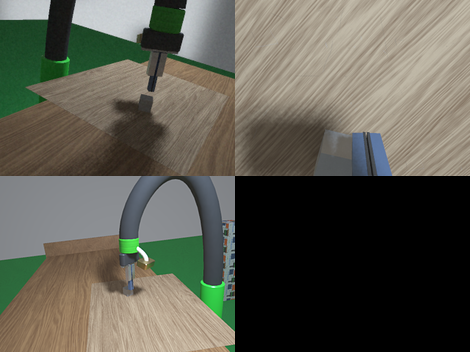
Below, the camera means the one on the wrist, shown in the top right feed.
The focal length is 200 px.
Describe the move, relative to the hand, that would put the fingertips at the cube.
Left by 2 cm, down by 1 cm, forward by 1 cm.
